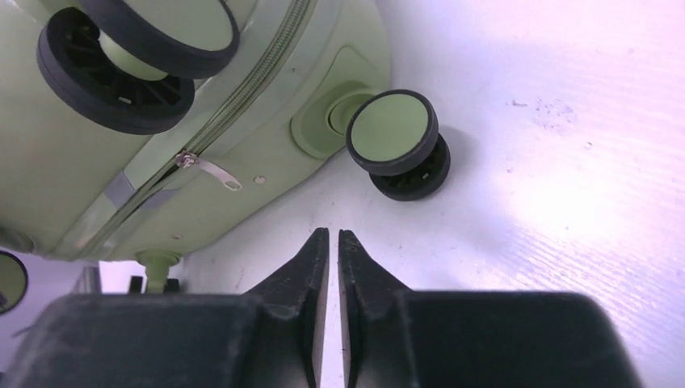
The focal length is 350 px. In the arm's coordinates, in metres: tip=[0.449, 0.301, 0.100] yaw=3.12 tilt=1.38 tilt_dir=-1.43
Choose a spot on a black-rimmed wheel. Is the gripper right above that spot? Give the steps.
Black-rimmed wheel: at (134, 105)
Spot straight below the gripper: (430, 273)
Error right in the image: about -0.051 m
Error up in the image: about 0.050 m
Image right, in the arm's axes = (cos(yaw), sin(yaw)) = (cos(3.12), sin(3.12)) = (-1.000, 0.022)
Image up, in the arm's axes = (-sin(yaw), cos(yaw)) = (-0.022, -1.000)
Move = error right * image right + error up * image up = -0.051 * (-1.000, 0.022) + 0.050 * (-0.022, -1.000) = (0.050, -0.051) m
Goal = tip + move = (0.449, 0.301) + (0.050, -0.051) = (0.499, 0.250) m
Length of the move = sqrt(0.050^2 + (-0.051)^2) = 0.071 m
Lined up (within 0.02 m)? 0.071 >= 0.02, so no
